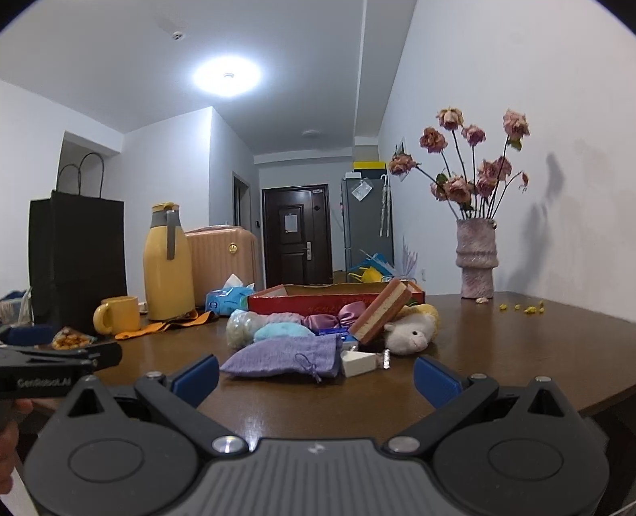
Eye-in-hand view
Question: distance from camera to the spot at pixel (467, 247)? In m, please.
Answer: 0.789 m

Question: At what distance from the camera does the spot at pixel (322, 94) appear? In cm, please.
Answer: 301.4 cm

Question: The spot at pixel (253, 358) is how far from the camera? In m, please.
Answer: 0.330 m

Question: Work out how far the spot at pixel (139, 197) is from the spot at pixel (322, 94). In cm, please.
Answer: 239.1 cm

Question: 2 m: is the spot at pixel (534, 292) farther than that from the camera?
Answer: no

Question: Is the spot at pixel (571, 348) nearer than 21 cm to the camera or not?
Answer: no

